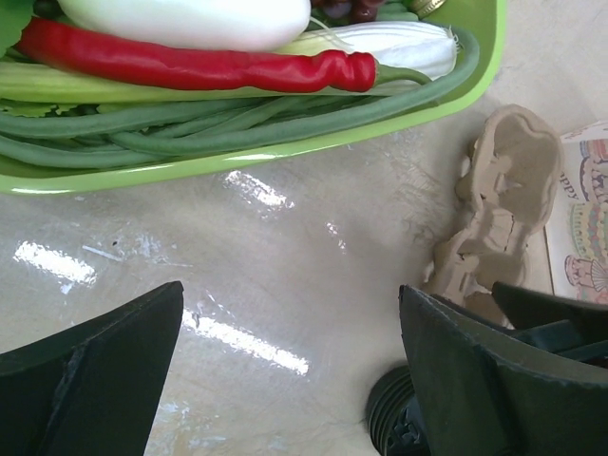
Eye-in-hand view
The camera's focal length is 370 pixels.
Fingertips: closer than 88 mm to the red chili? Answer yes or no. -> No
